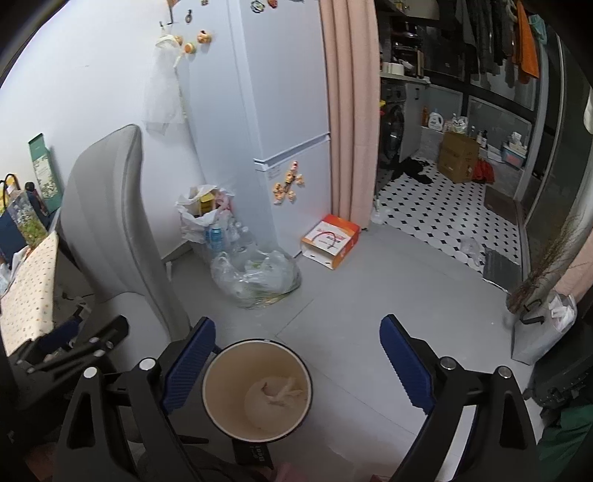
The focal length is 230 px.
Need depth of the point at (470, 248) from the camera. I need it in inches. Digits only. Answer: 45.4
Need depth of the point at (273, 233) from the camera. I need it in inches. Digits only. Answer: 40.0
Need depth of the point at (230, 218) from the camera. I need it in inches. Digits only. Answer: 42.5
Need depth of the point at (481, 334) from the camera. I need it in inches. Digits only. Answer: 30.2
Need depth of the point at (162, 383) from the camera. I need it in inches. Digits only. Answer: 2.4
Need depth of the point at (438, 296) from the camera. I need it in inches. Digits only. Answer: 37.7
